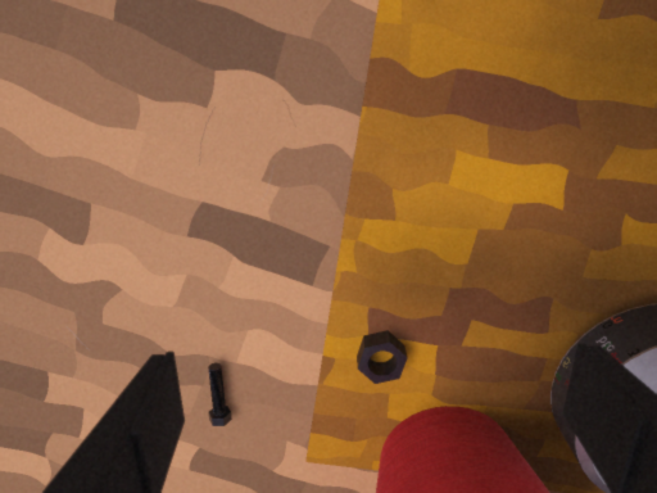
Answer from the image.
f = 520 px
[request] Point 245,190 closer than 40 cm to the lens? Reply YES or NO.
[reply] YES
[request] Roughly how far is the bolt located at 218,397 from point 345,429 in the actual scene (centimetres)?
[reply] About 6.3 cm
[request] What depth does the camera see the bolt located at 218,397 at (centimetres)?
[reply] About 23.7 cm
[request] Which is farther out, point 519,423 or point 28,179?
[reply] Point 519,423
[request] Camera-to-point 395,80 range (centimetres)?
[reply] About 19.0 cm
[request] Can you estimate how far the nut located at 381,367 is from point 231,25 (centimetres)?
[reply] About 15.3 cm
